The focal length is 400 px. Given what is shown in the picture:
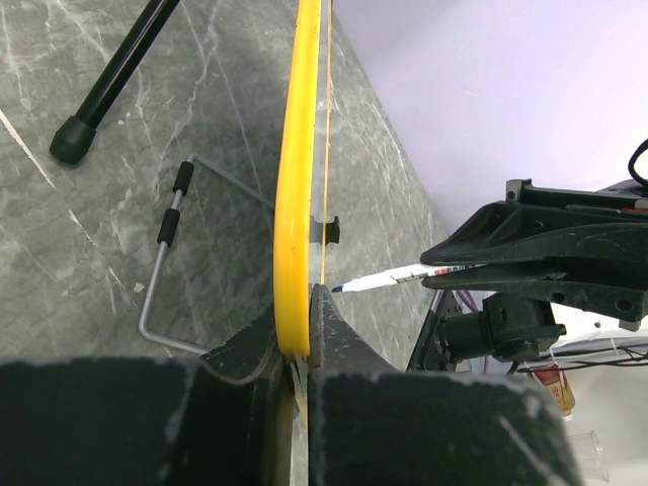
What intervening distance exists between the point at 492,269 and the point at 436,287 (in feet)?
0.123

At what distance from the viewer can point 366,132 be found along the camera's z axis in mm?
623

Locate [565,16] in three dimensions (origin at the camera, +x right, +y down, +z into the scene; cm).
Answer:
(36.9, -34.8, 59.5)

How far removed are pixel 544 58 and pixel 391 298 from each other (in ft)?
1.538

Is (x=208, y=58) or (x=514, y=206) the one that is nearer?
(x=514, y=206)

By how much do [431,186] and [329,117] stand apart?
1.077ft

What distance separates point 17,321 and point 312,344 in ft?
0.613

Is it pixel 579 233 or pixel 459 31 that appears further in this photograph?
pixel 459 31

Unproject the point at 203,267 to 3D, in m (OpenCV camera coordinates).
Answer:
(-0.089, 0.017, 0.297)

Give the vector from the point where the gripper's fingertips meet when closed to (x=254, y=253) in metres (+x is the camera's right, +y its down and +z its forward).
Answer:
(-0.053, -0.011, 0.194)

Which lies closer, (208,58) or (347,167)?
(208,58)

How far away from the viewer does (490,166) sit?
727 millimetres

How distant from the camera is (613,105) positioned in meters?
0.617

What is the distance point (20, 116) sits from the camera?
0.230m

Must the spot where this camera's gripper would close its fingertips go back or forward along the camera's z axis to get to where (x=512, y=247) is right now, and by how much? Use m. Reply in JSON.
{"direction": "forward", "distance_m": 0.086}

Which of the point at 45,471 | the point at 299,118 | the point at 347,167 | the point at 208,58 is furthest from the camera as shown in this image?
the point at 347,167

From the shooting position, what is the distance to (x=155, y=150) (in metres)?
0.296

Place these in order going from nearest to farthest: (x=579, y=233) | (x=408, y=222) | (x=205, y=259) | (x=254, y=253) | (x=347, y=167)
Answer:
(x=579, y=233), (x=205, y=259), (x=254, y=253), (x=347, y=167), (x=408, y=222)

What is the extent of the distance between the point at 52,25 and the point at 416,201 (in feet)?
1.840

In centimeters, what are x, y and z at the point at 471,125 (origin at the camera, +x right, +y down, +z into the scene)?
(26.8, -21.7, 71.0)

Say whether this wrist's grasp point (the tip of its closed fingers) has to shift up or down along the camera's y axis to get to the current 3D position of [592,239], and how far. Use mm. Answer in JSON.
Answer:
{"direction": "up", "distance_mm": 21}

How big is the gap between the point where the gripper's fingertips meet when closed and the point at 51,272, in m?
0.158

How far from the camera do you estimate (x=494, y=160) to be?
720 mm

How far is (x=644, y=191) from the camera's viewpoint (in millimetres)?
283

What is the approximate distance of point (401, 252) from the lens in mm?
578

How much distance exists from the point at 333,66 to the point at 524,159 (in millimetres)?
376

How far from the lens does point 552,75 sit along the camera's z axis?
63.2 cm
